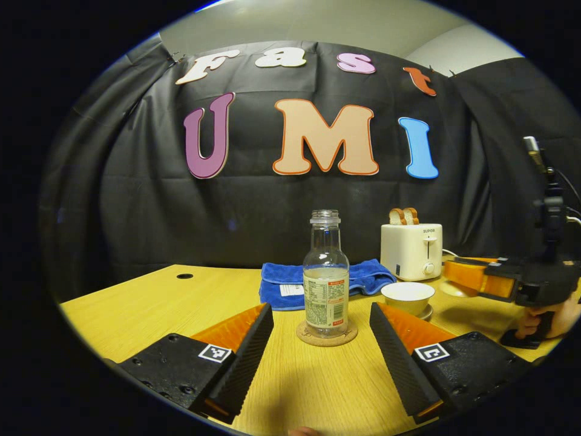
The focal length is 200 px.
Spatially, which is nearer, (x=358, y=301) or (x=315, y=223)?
(x=315, y=223)

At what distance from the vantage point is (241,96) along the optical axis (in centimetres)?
55.7

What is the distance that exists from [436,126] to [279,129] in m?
0.666

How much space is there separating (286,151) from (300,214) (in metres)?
0.223

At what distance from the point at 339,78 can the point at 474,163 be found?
0.732 meters

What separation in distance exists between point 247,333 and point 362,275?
35.0 cm

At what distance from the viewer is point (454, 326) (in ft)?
0.537

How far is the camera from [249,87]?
21.95 inches

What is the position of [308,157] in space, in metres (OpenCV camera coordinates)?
(0.052, -0.213, 0.566)

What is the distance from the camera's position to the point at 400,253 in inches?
16.17

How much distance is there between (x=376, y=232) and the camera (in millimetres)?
583

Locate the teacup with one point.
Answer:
[408, 296]

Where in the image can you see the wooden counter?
(134,308)

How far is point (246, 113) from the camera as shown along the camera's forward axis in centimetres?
55.8

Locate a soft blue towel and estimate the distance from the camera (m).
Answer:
(282, 284), 0.393 m

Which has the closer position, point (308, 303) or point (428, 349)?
point (428, 349)

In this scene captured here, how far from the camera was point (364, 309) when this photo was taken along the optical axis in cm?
28.7

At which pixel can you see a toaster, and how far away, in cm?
(412, 250), 38.0 cm

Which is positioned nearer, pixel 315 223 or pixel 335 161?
pixel 315 223

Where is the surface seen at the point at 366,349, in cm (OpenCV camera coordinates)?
(8.7, 18.8, 17.5)

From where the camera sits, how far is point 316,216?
235 mm

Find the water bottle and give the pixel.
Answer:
[326,284]
